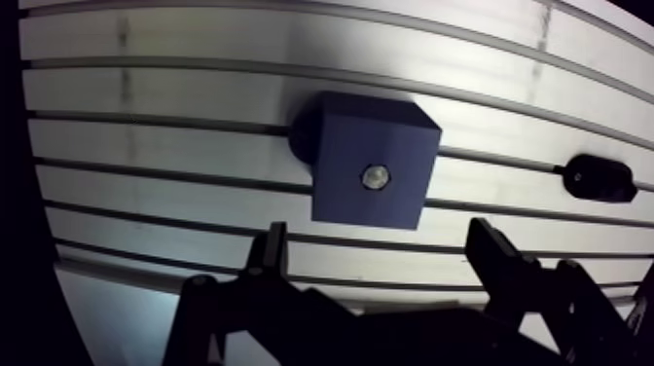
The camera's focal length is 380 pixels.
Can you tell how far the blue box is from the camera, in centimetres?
~23.2 centimeters.
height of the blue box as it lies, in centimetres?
~7.1 centimeters.
